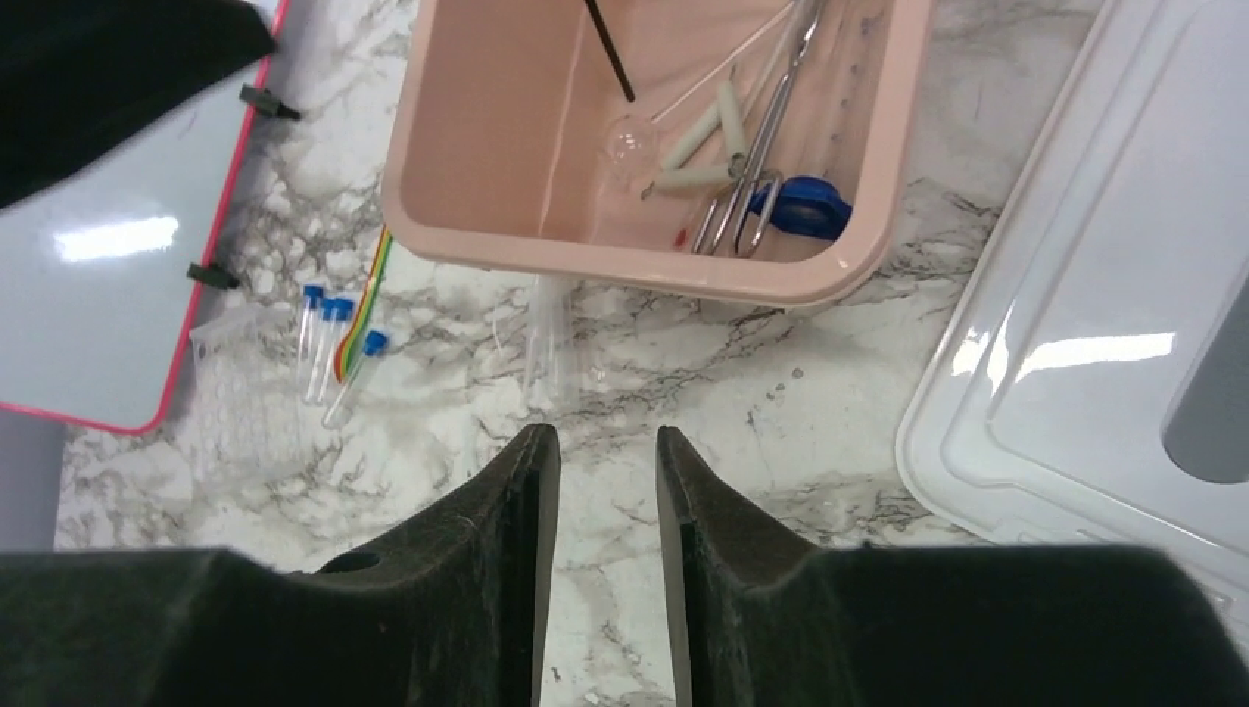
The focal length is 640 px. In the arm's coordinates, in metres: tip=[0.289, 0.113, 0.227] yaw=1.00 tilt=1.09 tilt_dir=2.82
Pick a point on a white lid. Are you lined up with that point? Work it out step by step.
White lid: at (1108, 280)
Going straight down, the gripper lands at: (791, 449)
Error right in the picture ≈ 0.144 m
Error up in the picture ≈ 0.070 m
Picture right, in the arm's axes = (cos(yaw), sin(yaw)) = (cos(1.00), sin(1.00)) = (0.540, 0.841)
Picture up, in the arm's axes = (-sin(yaw), cos(yaw)) = (-0.841, 0.540)
Move = error right × picture right + error up × picture up = 0.144 × (0.540, 0.841) + 0.070 × (-0.841, 0.540) = (0.019, 0.159) m
Target = tip + move = (0.289, 0.113) + (0.019, 0.159) = (0.308, 0.272) m
Distance to move = √(0.019² + 0.159²) = 0.160 m
Lined up (within 0.02 m)? 0.160 ≥ 0.02, so no
